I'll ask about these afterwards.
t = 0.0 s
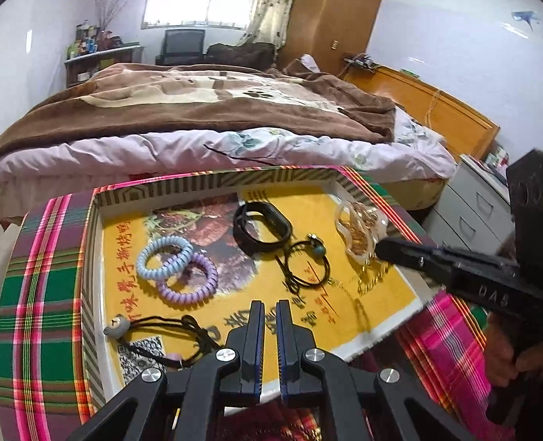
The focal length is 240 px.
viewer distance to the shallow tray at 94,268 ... 16.8cm.
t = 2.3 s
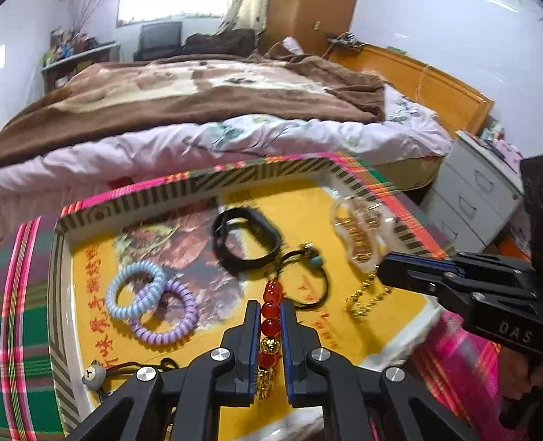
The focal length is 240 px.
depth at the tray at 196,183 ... 23.6cm.
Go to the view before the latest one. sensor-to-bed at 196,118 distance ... 62.4cm.
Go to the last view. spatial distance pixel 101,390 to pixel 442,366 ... 28.4cm.
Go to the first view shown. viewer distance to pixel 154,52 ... 184.7cm.
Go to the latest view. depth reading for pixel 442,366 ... 15.2cm.
